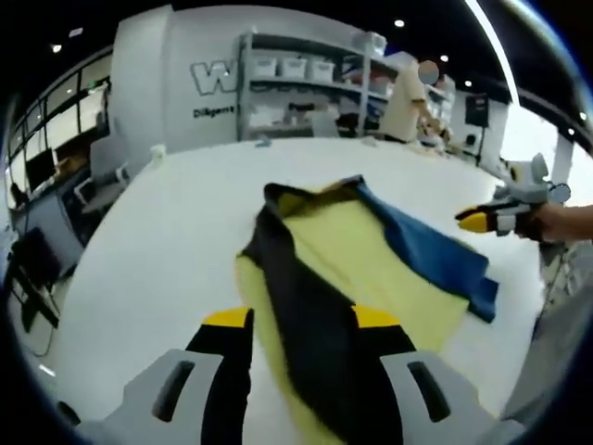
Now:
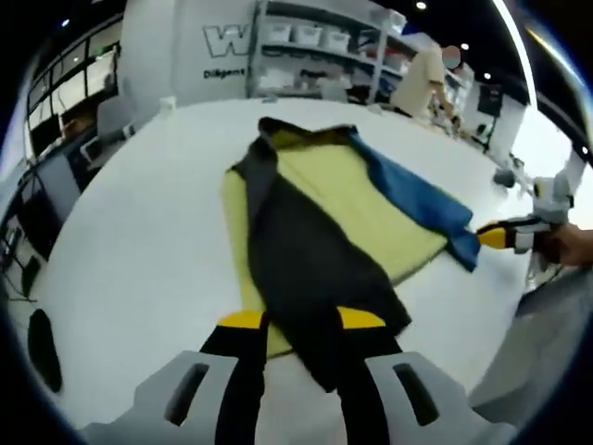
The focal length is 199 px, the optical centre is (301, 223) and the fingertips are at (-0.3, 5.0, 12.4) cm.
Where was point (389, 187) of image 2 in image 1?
[410, 253]
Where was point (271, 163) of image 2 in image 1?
[286, 243]
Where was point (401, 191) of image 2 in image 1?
[422, 254]
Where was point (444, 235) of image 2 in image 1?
[467, 297]
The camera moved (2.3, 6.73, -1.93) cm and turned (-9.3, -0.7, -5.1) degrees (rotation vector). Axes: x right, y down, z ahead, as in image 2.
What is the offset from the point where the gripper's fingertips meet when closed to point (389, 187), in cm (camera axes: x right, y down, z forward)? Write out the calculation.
In image 1: (410, 253)
Lens distortion: too large to triangulate
Estimated depth ≈ 27.0 cm
Right of the camera ≈ 13.1 cm
Down from the camera ≈ -5.2 cm
From the fingertips = (right, down, depth) − fingertips = (13.1, -5.2, 27.0) − (-0.3, 5.0, 12.4) = (13.4, -10.2, 14.6) cm
Would the fingertips close on that exact spot? no
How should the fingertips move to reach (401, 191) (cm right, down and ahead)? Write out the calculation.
In image 1: (422, 254)
Lens distortion: too large to triangulate
Estimated depth ≈ 27.0 cm
Right of the camera ≈ 15.2 cm
Down from the camera ≈ -4.8 cm
From the fingertips = (right, down, depth) − fingertips = (15.2, -4.8, 27.0) − (-0.3, 5.0, 12.4) = (15.5, -9.8, 14.6) cm
Would the fingertips close on that exact spot? no
